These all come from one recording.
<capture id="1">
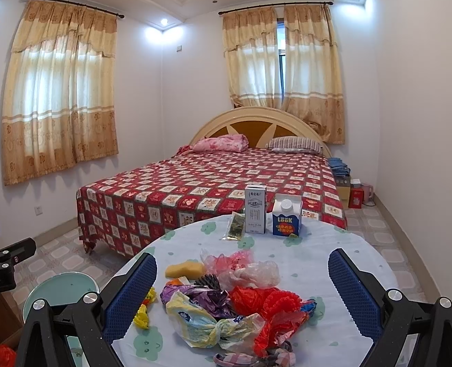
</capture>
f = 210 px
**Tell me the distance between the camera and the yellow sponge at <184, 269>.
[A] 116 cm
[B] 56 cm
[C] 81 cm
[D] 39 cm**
[D]

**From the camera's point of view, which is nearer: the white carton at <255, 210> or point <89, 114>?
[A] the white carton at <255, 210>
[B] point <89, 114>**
[A]

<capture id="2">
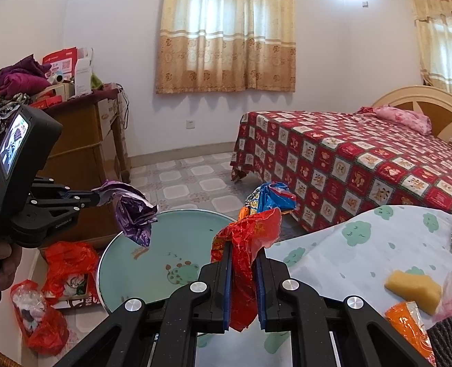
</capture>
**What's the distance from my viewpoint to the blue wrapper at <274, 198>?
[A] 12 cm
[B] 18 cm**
[B]

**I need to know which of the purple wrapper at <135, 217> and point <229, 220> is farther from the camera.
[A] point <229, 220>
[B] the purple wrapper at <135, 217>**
[A]

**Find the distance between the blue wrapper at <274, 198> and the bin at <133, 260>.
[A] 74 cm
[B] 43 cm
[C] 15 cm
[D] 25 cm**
[D]

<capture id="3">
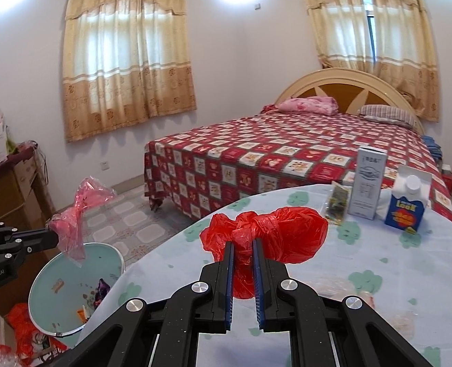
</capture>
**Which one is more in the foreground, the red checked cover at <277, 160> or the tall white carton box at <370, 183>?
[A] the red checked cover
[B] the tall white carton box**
[B]

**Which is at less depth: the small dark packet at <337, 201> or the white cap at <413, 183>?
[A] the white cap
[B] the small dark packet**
[A]

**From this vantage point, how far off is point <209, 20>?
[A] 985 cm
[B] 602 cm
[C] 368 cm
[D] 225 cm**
[D]

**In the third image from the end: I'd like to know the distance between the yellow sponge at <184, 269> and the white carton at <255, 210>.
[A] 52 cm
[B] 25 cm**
[B]

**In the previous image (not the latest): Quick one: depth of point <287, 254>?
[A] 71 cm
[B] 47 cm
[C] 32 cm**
[B]

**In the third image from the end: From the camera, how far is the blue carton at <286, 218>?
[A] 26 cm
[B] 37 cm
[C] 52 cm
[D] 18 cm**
[C]

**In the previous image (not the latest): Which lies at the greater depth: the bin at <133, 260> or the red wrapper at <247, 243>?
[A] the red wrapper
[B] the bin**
[B]

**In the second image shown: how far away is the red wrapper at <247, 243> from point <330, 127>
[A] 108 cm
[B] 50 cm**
[A]

